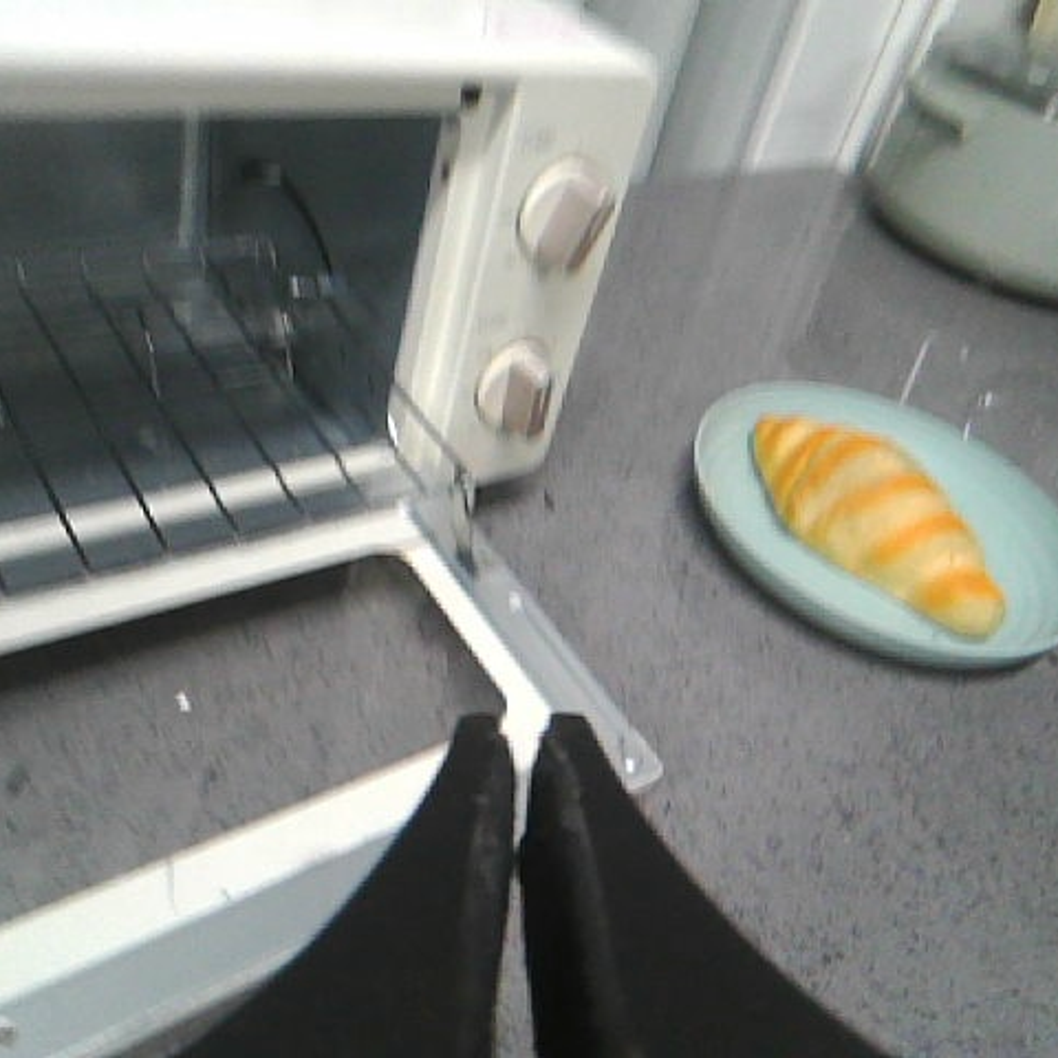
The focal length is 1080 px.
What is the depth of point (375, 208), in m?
0.422
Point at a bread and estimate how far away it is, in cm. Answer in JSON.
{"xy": [847, 490], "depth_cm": 52.4}
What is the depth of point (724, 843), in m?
0.385
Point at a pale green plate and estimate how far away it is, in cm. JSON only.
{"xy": [1039, 560], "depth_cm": 56.3}
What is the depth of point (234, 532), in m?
0.391
